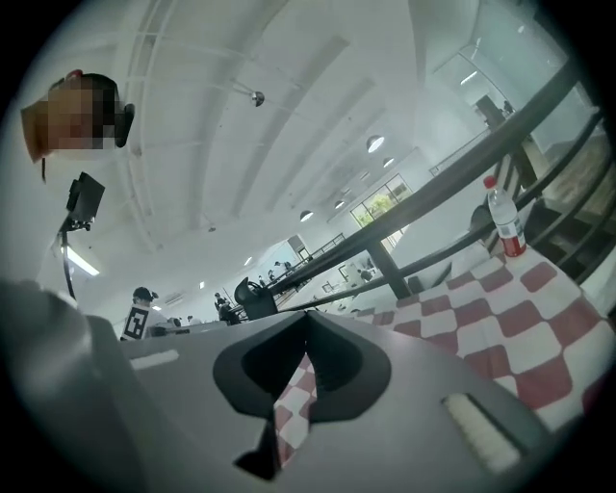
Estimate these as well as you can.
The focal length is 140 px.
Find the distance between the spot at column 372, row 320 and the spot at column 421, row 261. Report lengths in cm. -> ~29.0 cm
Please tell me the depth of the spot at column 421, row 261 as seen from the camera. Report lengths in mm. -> ~480 mm
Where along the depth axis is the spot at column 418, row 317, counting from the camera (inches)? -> ~13.3 in
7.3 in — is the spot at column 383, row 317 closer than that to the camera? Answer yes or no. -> no
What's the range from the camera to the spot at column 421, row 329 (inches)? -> ~11.6 in
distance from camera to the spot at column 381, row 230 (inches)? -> ~20.2 in
